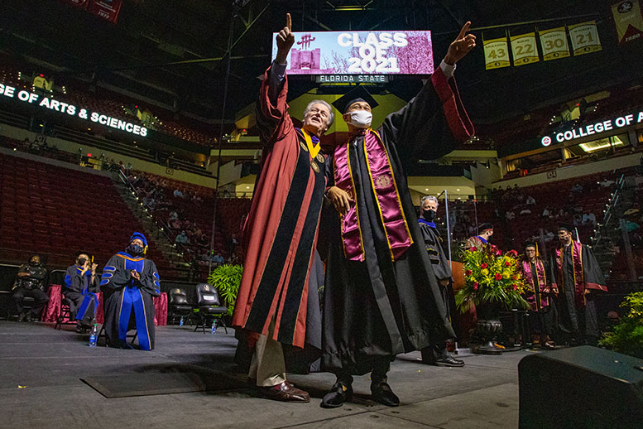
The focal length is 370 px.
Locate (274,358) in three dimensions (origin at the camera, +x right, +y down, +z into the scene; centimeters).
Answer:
(-26, 79, 207)

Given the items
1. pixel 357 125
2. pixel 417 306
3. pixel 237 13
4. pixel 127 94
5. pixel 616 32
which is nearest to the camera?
pixel 417 306

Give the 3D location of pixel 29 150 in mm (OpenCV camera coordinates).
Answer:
(-13088, -2900, 17184)

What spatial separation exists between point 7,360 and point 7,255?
7.74 metres

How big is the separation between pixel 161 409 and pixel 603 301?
7.83 meters

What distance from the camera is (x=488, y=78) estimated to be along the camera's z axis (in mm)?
20758

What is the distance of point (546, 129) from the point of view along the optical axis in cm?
2175

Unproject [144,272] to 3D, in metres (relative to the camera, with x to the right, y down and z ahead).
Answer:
(-2.21, 0.73, 4.75)

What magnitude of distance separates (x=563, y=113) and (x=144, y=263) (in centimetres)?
2479

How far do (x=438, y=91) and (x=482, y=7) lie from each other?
685 inches

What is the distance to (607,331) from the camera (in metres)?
6.31

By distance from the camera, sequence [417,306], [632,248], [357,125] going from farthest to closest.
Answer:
[632,248]
[357,125]
[417,306]

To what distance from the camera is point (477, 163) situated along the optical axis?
23.1 m

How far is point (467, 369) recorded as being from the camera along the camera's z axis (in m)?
3.28

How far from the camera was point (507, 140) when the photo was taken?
23541mm

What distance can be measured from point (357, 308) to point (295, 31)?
14.4 meters

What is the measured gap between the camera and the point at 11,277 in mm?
8556

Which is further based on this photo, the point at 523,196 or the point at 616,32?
the point at 523,196

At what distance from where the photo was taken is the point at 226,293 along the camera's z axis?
8.79 metres

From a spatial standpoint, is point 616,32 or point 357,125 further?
point 616,32

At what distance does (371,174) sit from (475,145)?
24360 mm

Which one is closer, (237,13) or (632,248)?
(632,248)

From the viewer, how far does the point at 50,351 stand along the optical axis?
3721 mm
